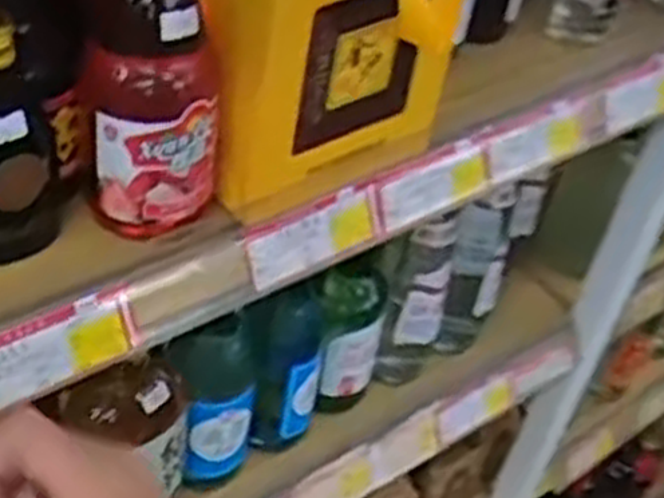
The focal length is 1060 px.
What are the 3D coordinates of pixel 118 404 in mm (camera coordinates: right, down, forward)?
(-135, 98, 661)

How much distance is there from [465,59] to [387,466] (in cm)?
32.9

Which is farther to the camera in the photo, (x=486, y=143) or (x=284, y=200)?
(x=486, y=143)

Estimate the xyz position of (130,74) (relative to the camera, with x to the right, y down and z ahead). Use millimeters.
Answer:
(-92, -80, 487)

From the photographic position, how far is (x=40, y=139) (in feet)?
1.633

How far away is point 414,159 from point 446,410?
0.319m

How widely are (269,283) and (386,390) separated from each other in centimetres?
34.4

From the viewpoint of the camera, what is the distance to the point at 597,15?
0.752 metres

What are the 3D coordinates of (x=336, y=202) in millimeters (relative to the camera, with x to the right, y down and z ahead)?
(3, -26, 595)

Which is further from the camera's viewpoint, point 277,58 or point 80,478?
point 277,58

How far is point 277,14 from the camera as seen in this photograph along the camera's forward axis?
49.0cm

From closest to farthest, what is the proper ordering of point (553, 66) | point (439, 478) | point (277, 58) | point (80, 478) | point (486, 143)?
point (80, 478), point (277, 58), point (486, 143), point (553, 66), point (439, 478)

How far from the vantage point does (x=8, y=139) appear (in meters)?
0.476

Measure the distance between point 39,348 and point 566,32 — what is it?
44.9 cm

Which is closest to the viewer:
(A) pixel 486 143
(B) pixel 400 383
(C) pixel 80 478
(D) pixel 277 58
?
(C) pixel 80 478

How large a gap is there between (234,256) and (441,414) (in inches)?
14.69

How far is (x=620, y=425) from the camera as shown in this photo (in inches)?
53.62

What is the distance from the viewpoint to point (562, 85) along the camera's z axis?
781 mm

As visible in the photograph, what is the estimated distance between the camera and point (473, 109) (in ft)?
2.383

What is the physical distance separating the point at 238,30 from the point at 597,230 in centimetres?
58.8

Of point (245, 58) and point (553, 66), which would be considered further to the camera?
point (553, 66)

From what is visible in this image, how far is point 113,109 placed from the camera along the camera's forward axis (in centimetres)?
51.0

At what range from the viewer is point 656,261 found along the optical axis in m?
1.149
